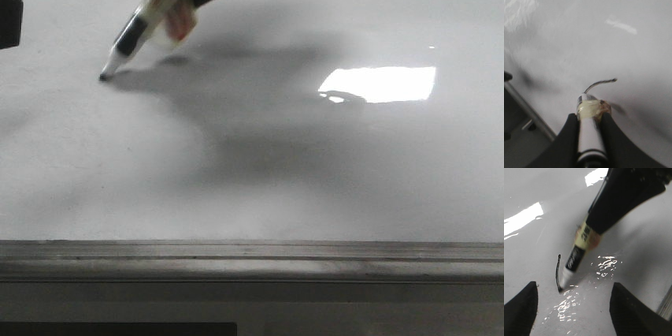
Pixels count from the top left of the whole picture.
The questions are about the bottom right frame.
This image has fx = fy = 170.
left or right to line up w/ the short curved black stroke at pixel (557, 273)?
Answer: Left
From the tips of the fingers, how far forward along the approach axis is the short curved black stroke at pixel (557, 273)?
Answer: 3.0 inches
